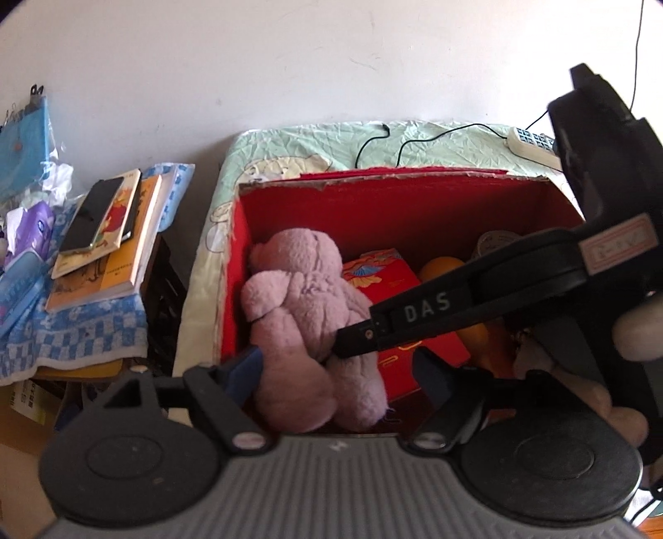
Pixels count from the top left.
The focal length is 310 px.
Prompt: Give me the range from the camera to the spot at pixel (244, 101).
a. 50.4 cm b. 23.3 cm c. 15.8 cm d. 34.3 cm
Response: a

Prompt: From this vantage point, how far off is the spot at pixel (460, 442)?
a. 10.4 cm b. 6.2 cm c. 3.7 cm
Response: b

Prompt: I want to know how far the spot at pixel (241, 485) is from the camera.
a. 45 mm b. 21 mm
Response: a

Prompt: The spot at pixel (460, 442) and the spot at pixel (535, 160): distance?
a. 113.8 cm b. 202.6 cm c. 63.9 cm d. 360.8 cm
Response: c

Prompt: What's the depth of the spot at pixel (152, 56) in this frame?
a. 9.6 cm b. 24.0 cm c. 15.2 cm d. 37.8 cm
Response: d

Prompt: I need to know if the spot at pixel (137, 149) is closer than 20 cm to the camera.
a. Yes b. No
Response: b

